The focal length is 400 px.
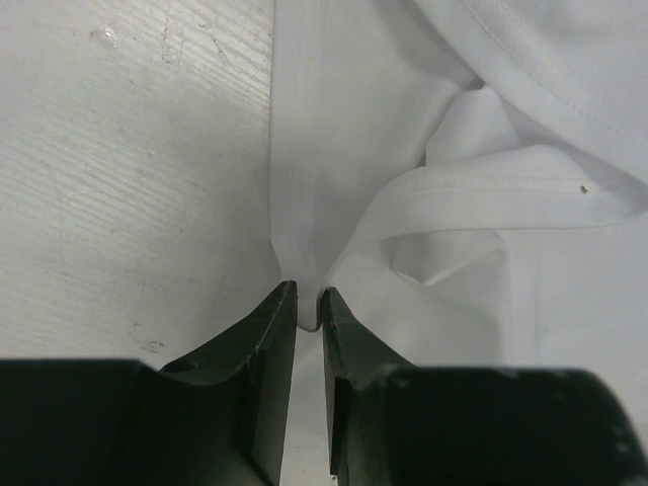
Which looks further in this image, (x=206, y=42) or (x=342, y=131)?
(x=342, y=131)

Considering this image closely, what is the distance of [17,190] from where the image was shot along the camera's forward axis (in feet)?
0.46

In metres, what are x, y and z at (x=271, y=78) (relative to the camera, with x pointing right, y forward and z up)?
(-0.019, 0.149, 0.064)

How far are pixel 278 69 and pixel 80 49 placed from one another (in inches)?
2.64

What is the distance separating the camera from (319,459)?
215 millimetres

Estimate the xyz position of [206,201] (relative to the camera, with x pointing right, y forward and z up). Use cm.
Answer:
(-4.6, 15.8, 1.8)

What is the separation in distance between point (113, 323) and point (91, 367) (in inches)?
5.82

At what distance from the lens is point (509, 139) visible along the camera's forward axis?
16.4 centimetres

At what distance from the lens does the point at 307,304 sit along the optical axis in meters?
0.17

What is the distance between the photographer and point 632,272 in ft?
0.75

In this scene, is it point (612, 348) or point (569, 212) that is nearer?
point (569, 212)

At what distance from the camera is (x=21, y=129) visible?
0.14m

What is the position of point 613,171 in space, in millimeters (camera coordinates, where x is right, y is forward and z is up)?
(119, 161, 31)

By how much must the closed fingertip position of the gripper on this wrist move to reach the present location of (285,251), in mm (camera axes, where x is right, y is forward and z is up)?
(-11, 20, 15)

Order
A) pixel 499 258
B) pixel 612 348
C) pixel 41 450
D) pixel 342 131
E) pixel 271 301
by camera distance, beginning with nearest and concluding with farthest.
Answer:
1. pixel 41 450
2. pixel 271 301
3. pixel 342 131
4. pixel 499 258
5. pixel 612 348

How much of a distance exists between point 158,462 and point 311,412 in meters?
0.18

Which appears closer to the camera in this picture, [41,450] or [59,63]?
[41,450]

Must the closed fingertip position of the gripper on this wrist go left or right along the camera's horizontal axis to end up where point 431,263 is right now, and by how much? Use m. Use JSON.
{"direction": "right", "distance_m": 0.053}

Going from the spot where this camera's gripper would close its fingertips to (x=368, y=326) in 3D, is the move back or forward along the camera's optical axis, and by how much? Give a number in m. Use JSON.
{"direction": "forward", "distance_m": 0.041}

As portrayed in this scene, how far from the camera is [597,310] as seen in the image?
22.8 centimetres

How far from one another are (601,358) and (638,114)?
0.519 feet

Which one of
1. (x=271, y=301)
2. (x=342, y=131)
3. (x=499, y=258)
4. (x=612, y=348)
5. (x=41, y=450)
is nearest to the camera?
(x=41, y=450)

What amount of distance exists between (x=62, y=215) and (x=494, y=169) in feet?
0.55

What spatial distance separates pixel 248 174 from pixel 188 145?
0.081ft

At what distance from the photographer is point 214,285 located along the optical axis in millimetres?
169

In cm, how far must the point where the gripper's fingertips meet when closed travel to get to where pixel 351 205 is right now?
4.5

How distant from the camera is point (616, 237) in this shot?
8.44 inches
